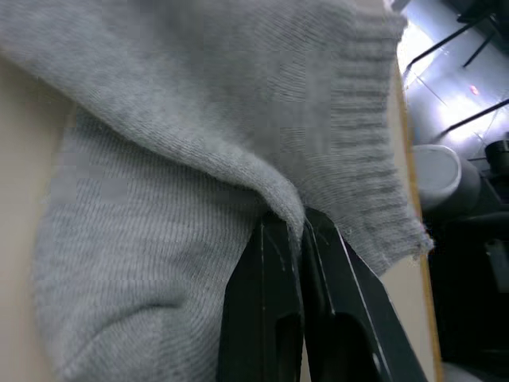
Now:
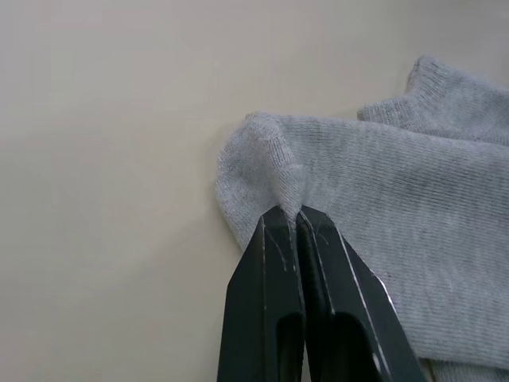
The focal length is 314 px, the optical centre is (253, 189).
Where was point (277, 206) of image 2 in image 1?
moved
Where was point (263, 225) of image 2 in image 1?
on the gripper
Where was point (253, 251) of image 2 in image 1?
on the gripper
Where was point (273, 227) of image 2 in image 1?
on the gripper
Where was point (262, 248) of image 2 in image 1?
on the gripper
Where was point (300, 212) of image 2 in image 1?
moved
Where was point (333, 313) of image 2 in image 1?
on the gripper
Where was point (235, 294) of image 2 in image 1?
on the gripper
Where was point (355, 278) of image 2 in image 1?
on the gripper
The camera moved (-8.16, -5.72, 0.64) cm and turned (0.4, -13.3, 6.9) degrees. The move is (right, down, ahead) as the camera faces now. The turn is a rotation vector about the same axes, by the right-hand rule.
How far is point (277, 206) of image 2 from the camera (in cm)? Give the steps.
Match in image 1: it moved, so can't triangulate
Estimated depth ≈ 8.8 cm
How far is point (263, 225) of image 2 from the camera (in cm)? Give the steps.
Match in image 1: it moves with the camera, so can't triangulate
Estimated depth ≈ 7.5 cm
